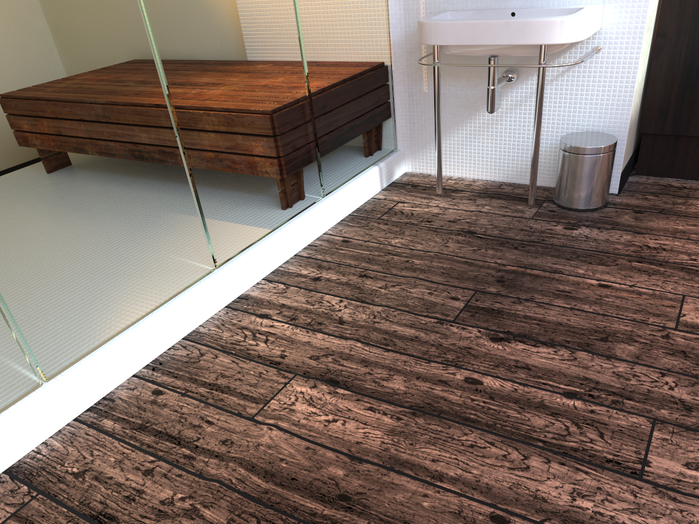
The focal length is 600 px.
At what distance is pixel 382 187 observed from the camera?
293cm

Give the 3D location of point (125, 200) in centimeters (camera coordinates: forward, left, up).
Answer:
(167, 62, 24)

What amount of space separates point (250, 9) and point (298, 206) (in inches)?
29.0

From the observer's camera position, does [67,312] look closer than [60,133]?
No

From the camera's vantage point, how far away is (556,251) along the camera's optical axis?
87.8 inches

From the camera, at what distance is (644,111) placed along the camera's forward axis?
2636mm

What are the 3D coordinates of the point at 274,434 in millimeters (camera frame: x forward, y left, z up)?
(1541, 192, -379)

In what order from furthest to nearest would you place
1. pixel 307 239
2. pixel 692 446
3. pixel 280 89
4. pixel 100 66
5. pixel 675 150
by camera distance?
1. pixel 675 150
2. pixel 307 239
3. pixel 280 89
4. pixel 100 66
5. pixel 692 446

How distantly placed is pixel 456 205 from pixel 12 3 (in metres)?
1.84

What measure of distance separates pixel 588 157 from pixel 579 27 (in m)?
0.49

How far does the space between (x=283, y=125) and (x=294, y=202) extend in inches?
11.9

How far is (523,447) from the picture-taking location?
143 cm

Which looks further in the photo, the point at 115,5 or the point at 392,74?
the point at 392,74

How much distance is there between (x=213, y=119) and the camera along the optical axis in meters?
1.90

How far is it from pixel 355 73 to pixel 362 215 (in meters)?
0.60

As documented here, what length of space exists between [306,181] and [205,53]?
70 cm

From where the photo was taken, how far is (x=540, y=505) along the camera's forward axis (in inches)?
50.9

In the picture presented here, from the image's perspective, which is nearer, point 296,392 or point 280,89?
point 296,392

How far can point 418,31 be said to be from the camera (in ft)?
7.89

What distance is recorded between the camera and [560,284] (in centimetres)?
203

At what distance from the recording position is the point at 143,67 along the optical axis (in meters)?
1.64

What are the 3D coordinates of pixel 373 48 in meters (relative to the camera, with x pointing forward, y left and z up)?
(2.65, -0.11, 1.04)

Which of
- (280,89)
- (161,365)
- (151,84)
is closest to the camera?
(151,84)
